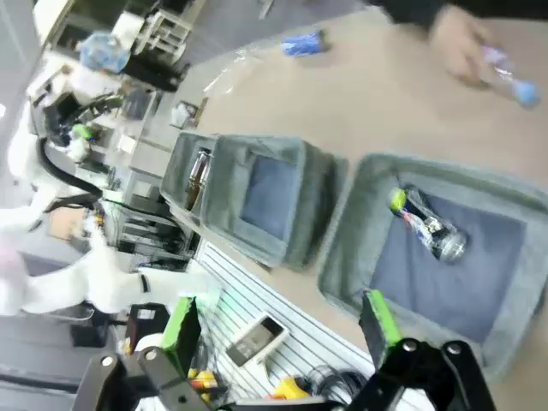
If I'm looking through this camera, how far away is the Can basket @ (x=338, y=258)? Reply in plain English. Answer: The estimated depth of the Can basket @ (x=338, y=258) from the camera is 0.449 m.
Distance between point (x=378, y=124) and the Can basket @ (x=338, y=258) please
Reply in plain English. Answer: A straight line from point (x=378, y=124) to the Can basket @ (x=338, y=258) would be 0.249 m long.
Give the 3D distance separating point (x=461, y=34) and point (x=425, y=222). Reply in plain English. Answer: Point (x=425, y=222) lies at a distance from point (x=461, y=34) of about 0.298 m.
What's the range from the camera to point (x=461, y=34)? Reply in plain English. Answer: The depth of point (x=461, y=34) is 0.357 m.
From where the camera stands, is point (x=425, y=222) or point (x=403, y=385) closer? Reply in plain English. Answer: Comparing how far point (x=425, y=222) and point (x=403, y=385) are from the camera, the nearer is point (x=403, y=385).
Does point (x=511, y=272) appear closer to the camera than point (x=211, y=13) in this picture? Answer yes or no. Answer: Yes.
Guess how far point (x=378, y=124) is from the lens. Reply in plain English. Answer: Point (x=378, y=124) appears at a camera distance of 0.515 m.
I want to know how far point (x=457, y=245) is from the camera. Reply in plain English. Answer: The estimated depth of point (x=457, y=245) from the camera is 0.353 m.
